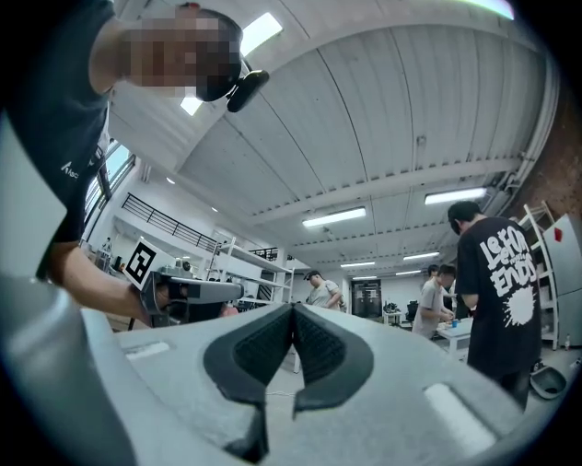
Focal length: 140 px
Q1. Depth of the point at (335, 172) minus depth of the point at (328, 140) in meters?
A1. ~0.46m

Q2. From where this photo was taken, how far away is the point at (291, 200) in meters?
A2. ~2.83m

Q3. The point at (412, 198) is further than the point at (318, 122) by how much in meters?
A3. ~0.77m

